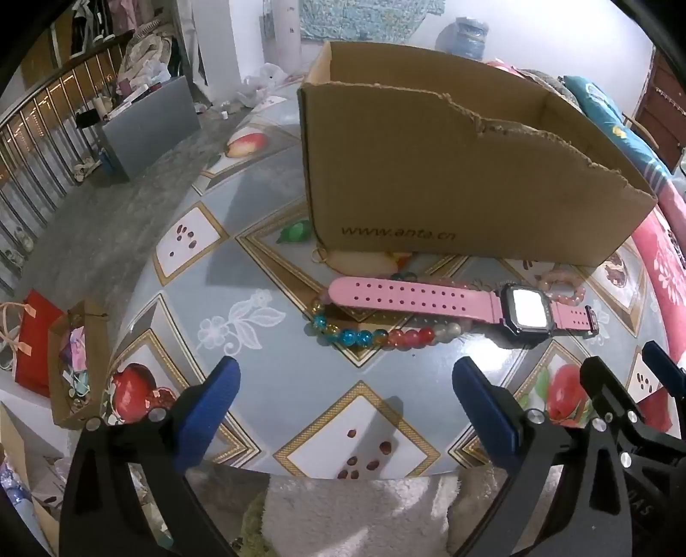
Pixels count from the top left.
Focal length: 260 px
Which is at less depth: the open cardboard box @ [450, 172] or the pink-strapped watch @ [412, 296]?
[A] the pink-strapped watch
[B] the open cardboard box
B
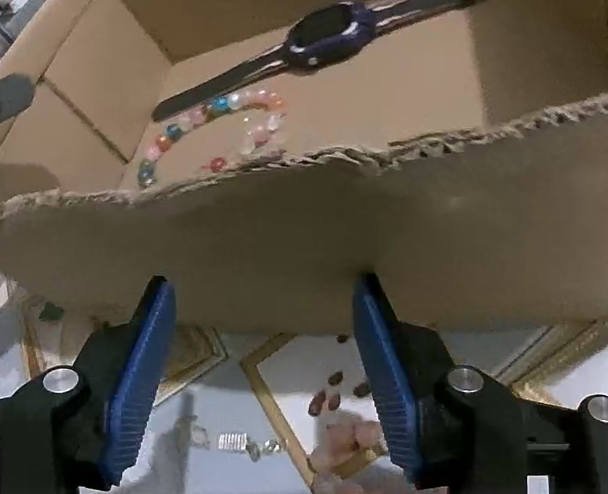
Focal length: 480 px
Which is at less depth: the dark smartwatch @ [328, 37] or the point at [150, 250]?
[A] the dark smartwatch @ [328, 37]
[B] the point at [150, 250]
B
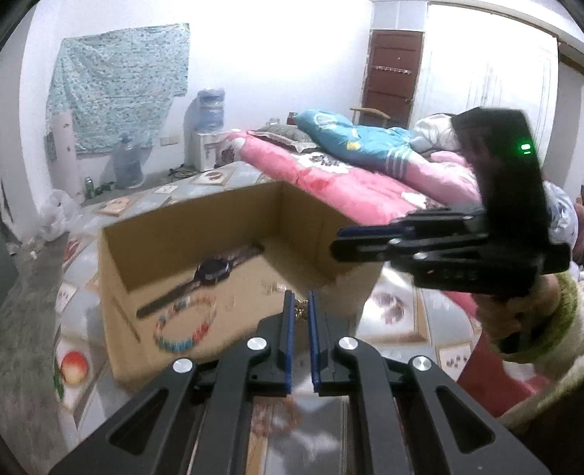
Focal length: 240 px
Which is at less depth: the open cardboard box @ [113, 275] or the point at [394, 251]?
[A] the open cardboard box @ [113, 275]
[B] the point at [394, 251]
B
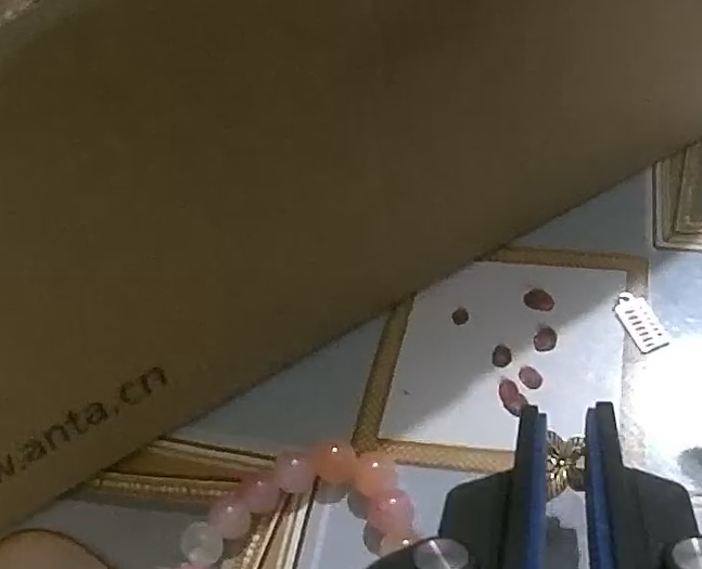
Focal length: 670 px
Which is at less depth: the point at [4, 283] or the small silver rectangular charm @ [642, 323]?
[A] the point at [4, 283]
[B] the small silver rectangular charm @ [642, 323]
A
